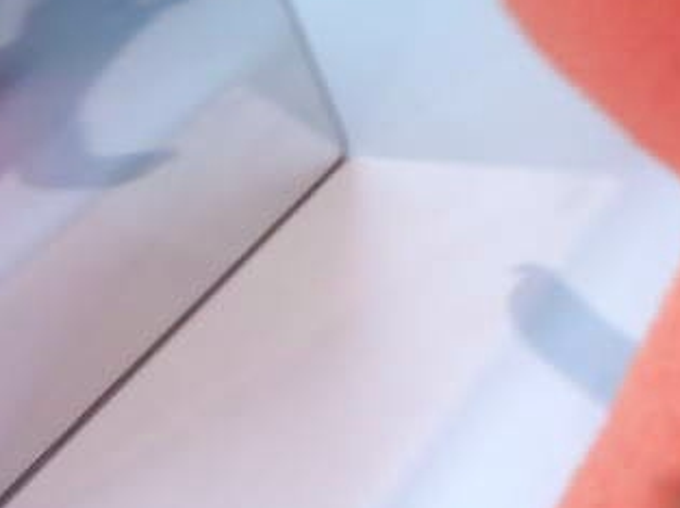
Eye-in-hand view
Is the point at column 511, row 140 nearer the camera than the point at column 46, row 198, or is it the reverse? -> The nearer one is the point at column 46, row 198.
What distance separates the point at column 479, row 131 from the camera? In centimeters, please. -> Around 35.2 cm.
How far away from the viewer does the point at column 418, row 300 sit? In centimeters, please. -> Roughly 30.5 cm.
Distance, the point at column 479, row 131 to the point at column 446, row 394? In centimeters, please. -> Around 11.4 cm, point to point.
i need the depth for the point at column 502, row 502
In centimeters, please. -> About 25.2 cm from the camera.
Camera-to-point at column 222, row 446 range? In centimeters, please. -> I'd estimate 28.5 cm.
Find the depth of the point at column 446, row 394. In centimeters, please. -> Its depth is about 27.9 cm.
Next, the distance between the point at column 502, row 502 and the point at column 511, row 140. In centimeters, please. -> Estimated: 14.1 cm.
